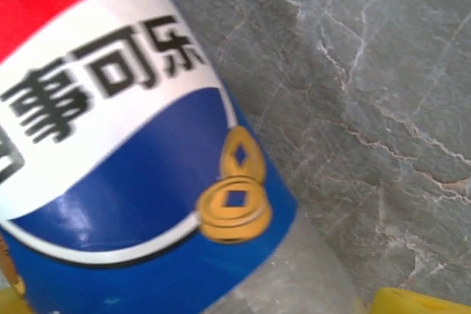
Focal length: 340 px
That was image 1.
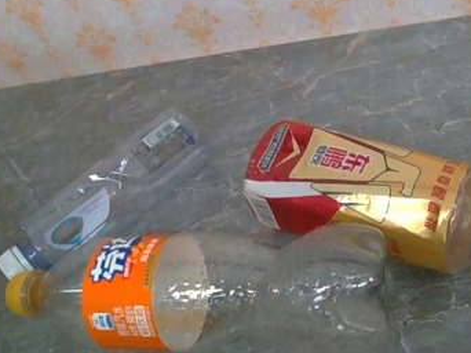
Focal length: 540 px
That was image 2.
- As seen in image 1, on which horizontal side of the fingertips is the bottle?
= left
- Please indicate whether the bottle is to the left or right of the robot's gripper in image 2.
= right
